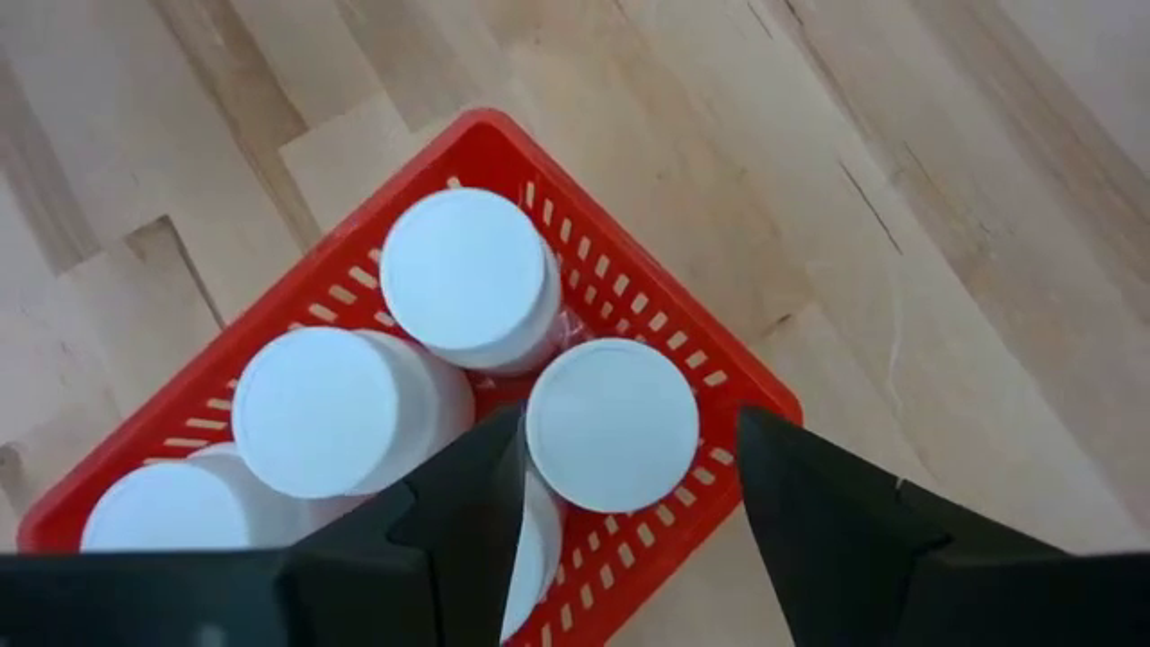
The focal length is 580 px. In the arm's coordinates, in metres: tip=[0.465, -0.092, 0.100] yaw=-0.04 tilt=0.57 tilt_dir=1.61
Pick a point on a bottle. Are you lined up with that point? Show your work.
Bottle: at (611, 423)
Going straight down, the gripper lands at: (632, 433)
Offset right in the picture ≈ -0.004 m
Offset up in the picture ≈ 0.002 m
Picture right, in the arm's axes = (cos(yaw), sin(yaw)) = (cos(-0.04), sin(-0.04)) = (0.999, -0.040)
Picture up, in the arm's axes = (-sin(yaw), cos(yaw)) = (0.040, 0.999)
Move = offset right × picture right + offset up × picture up = -0.004 × (0.999, -0.040) + 0.002 × (0.040, 0.999) = (-0.004, 0.002) m
Target = tip + move = (0.465, -0.092) + (-0.004, 0.002) = (0.461, -0.090) m
Length of the move = √((-0.004)² + 0.002²) = 0.004 m
Lined up (within 0.02 m)? 0.004 < 0.02, so yes
